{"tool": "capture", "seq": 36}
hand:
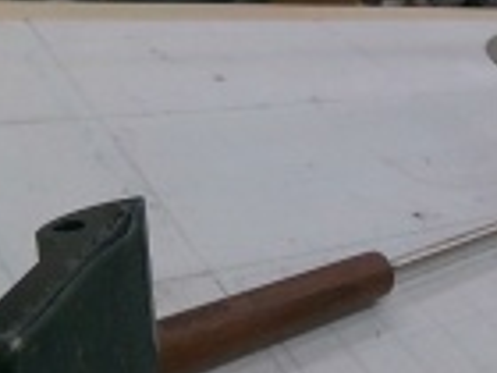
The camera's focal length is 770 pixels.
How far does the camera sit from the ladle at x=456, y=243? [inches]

That's 12.4 inches.

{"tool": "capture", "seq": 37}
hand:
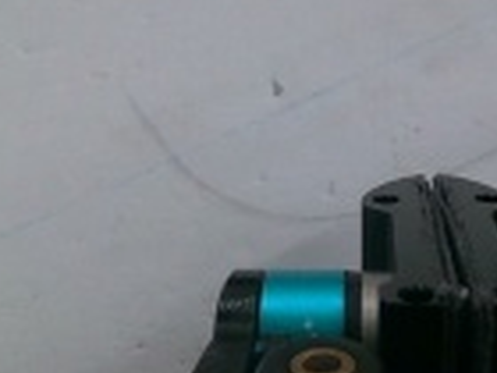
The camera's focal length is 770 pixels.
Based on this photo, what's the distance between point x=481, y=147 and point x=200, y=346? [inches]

2.2 inches

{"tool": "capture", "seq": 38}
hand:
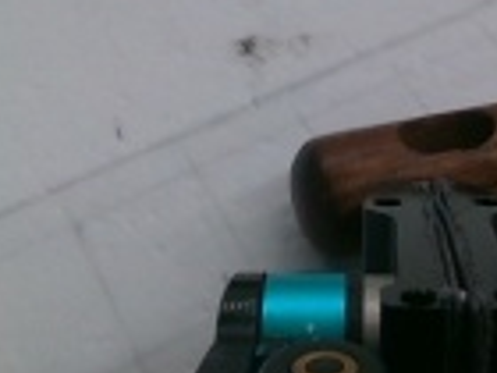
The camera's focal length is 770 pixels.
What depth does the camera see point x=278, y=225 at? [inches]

Its depth is about 4.6 inches.

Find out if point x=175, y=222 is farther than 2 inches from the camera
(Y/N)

Y.

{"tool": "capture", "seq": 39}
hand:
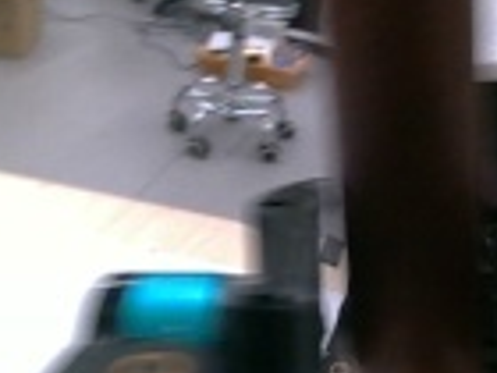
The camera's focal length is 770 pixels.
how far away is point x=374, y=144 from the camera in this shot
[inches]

Roughly 3.1 inches from the viewpoint.

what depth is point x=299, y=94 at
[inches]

It's roughly 119.2 inches from the lens.

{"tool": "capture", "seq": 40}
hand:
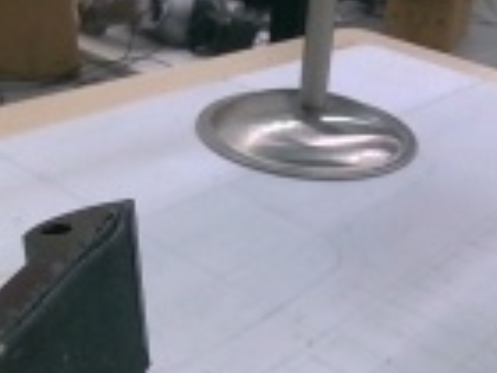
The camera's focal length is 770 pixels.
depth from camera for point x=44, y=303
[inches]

Looks like 3.0 inches.

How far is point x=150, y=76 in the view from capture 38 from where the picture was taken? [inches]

Looks like 5.2 inches.

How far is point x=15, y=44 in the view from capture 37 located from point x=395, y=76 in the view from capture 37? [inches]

Close to 2.5 inches.

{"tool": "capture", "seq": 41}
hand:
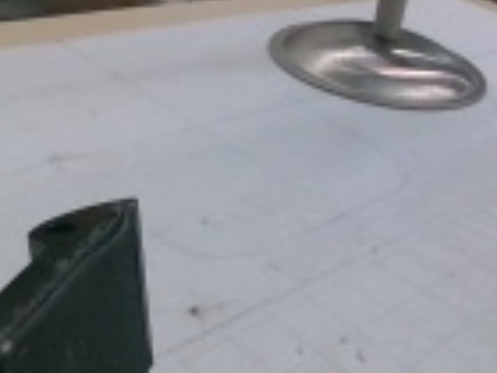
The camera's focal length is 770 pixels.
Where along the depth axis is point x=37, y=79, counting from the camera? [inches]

Looks like 16.7 inches.

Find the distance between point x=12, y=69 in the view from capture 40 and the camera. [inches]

Roughly 91.2 inches from the viewpoint.

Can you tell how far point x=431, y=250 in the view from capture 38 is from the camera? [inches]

Maybe 3.0 inches.

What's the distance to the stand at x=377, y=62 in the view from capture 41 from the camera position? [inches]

Its depth is about 19.3 inches.

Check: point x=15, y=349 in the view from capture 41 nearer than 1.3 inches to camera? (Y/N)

N.

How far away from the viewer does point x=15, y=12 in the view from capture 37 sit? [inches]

The depth is 5.5 inches.

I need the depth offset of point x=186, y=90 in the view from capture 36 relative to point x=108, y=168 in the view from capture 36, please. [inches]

Something like 3.3 inches.

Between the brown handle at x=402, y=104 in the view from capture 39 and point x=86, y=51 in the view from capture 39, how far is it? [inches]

They're about 123.9 inches apart.

